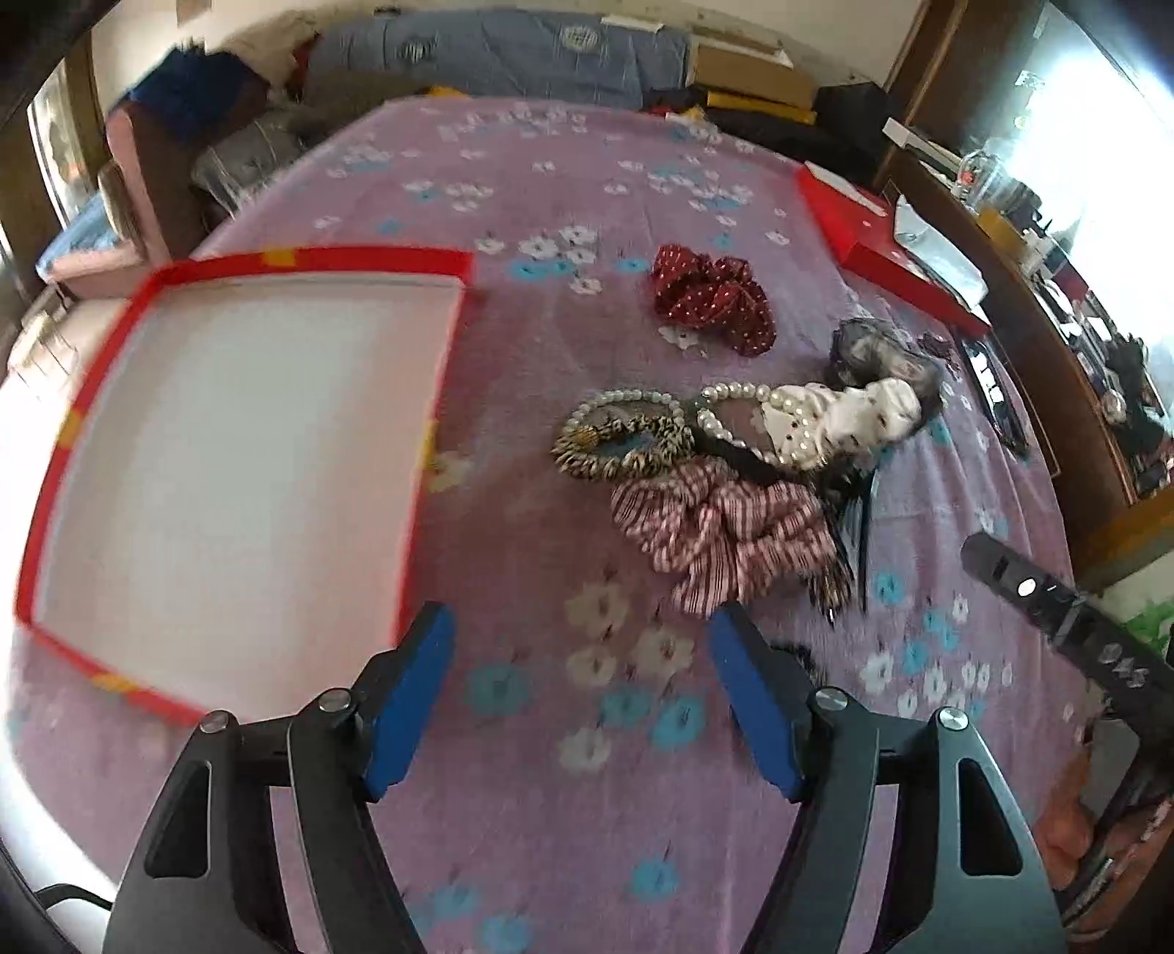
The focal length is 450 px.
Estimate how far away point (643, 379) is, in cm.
25.0
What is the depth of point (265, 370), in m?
0.20
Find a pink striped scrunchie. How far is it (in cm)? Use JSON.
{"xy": [706, 525], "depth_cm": 18.1}
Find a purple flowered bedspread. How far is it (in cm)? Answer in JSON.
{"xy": [580, 803], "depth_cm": 15.1}
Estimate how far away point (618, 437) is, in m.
0.22
